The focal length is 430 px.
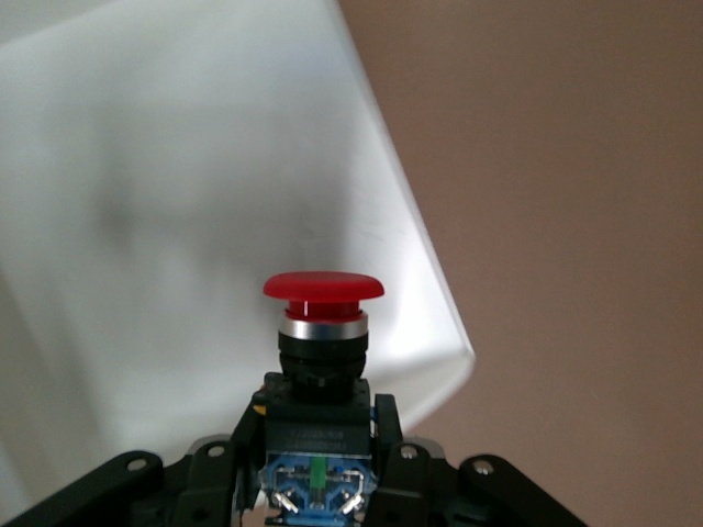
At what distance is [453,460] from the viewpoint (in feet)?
1.27

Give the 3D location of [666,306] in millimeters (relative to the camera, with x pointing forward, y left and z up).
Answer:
(378, -280, -37)

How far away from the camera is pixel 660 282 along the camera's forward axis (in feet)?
1.24

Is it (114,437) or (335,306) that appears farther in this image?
(114,437)

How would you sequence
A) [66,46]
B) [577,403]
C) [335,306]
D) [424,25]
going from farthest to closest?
1. [577,403]
2. [424,25]
3. [66,46]
4. [335,306]

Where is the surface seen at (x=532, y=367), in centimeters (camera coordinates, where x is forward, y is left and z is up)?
(38.1, -16.0, -9.2)

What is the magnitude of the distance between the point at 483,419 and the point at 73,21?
0.41 meters

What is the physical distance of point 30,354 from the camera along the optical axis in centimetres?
23.3

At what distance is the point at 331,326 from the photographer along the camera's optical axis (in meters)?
0.13

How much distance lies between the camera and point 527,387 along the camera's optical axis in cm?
38.2

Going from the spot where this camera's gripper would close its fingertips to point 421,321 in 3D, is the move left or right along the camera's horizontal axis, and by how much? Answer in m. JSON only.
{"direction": "right", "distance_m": 0.049}

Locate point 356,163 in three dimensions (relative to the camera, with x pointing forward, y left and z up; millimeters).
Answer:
(239, -1, 57)

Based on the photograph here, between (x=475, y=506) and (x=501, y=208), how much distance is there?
30.7 cm

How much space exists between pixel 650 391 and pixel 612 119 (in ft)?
0.81

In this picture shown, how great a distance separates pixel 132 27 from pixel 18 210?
118 mm

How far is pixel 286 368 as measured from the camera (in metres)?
0.13

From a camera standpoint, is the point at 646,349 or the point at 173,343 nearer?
the point at 173,343

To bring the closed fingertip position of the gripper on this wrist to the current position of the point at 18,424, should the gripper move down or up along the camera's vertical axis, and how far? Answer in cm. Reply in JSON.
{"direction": "down", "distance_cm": 2.7}

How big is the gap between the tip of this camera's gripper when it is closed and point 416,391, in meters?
0.10

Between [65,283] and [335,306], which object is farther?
[65,283]

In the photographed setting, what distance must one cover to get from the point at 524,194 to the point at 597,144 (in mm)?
77

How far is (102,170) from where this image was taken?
0.23m

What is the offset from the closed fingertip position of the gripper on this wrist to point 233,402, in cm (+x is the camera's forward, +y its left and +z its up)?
(8.4, 6.0, -2.0)

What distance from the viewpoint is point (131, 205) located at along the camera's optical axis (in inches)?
9.24

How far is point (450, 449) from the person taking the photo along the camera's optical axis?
15.18 inches

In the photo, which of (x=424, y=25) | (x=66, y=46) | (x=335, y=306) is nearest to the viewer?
(x=335, y=306)
